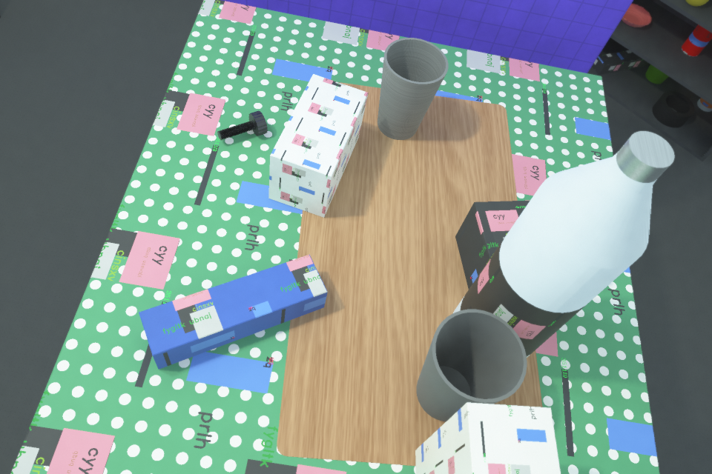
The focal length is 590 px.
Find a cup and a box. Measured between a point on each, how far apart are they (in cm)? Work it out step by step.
Cup: at (470, 364), depth ≈ 58.7 cm
Box: at (232, 310), depth ≈ 56.9 cm
Offset in the image plane ≈ 23.8 cm
Depth offset = 58.7 - 56.9 = 1.8 cm
Distance = sqrt(offset in the image plane^2 + depth offset^2) = sqrt(23.8^2 + 1.8^2) = 23.9 cm
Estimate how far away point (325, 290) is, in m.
0.59
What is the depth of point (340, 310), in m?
0.63
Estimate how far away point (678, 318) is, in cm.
148.0
